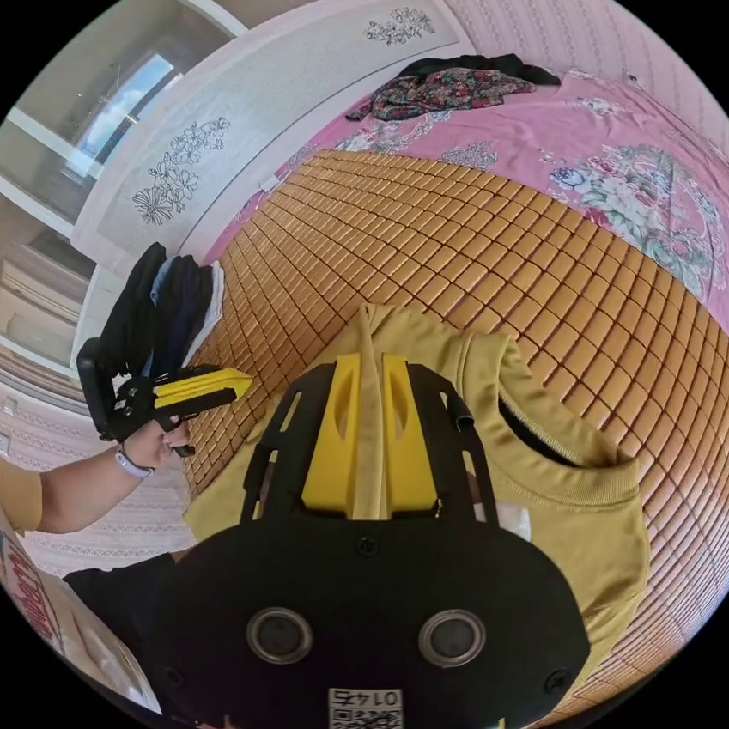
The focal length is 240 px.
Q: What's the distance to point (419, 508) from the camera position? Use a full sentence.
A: The range from the camera to point (419, 508) is 5.8 cm.
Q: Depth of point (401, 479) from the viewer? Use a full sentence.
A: Point (401, 479) has a depth from the camera of 6.4 cm.
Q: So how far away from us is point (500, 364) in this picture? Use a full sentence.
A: From the viewpoint of this photo, point (500, 364) is 17.9 cm away.
